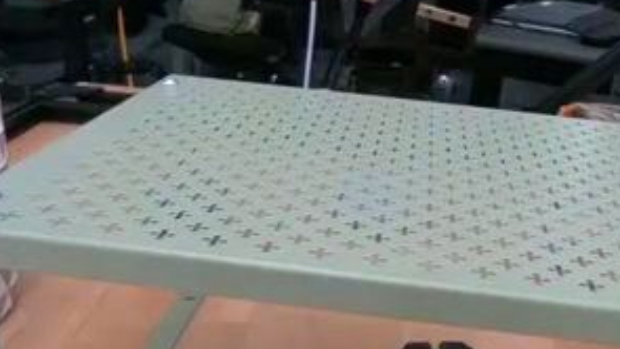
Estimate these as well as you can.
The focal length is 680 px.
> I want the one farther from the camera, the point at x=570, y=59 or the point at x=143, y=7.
point at x=143, y=7
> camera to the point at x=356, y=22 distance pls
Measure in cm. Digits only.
54.9
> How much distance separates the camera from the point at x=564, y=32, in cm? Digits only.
131.7
